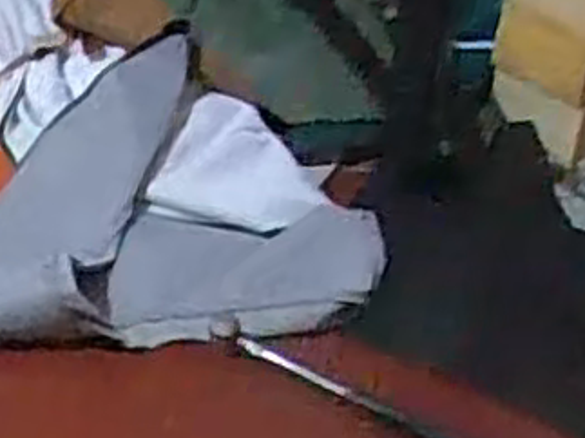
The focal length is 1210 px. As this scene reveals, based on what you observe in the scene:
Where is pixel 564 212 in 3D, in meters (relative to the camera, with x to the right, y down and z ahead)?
(0.276, -0.007, 1.242)

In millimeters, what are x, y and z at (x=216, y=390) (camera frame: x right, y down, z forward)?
(-65, 146, 1033)

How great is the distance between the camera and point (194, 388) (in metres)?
1.03

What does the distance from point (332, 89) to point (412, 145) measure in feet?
0.34

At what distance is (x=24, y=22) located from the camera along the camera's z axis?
1288 mm

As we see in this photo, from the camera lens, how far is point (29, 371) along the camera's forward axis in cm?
103.5

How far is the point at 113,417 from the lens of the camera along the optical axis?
100.7cm

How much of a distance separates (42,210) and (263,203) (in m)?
0.22

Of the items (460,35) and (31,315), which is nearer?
(31,315)

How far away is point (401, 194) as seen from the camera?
123.8 cm

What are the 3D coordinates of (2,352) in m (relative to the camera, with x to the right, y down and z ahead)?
(-0.253, 0.116, 1.051)

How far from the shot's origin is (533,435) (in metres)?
1.03

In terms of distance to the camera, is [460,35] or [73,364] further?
[460,35]

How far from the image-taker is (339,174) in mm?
1242

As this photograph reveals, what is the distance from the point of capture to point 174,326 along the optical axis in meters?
1.07

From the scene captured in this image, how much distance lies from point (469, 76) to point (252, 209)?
284mm

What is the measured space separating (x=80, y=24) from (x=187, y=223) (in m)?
0.27

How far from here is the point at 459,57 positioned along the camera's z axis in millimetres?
1292

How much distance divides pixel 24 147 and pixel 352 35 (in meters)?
0.38
